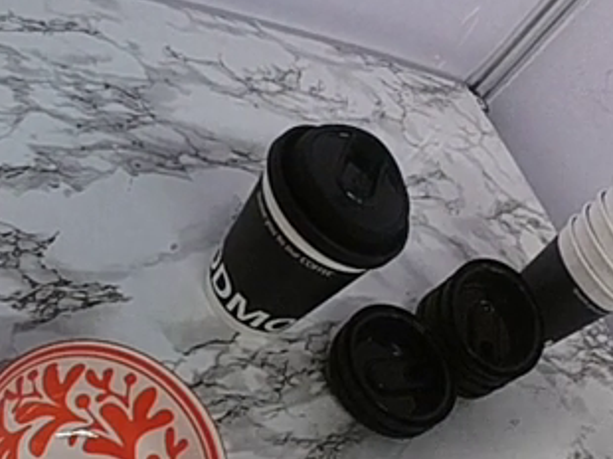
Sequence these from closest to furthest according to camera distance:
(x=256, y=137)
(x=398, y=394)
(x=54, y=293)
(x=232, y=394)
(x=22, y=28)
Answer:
1. (x=54, y=293)
2. (x=232, y=394)
3. (x=398, y=394)
4. (x=22, y=28)
5. (x=256, y=137)

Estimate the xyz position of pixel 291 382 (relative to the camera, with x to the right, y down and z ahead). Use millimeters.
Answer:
(-8, 95, 409)

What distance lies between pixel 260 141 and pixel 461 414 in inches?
10.50

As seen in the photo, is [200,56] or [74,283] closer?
[74,283]

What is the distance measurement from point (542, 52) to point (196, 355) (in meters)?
0.71

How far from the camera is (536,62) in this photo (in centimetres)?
88.4

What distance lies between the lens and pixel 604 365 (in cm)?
65.2

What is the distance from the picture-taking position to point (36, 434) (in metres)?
0.28

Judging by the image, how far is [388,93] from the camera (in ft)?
2.38

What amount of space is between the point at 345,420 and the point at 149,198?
0.635ft

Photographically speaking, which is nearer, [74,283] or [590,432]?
[74,283]

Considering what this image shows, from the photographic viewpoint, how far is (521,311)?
0.49m

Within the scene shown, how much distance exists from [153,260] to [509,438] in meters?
0.31

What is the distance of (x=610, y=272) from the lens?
0.48 m

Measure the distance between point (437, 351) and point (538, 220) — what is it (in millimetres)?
367

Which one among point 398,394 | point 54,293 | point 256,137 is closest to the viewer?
point 54,293

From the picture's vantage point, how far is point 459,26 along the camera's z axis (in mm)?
828

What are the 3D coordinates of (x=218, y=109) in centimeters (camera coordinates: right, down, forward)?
(-7.1, -9.8, 53.6)

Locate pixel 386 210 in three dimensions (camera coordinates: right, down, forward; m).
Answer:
(0.043, -0.010, 0.354)

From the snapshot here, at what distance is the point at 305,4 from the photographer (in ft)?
2.33

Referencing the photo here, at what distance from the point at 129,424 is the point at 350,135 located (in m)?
0.19

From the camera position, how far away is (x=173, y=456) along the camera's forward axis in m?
0.30

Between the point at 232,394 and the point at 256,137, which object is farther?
the point at 256,137
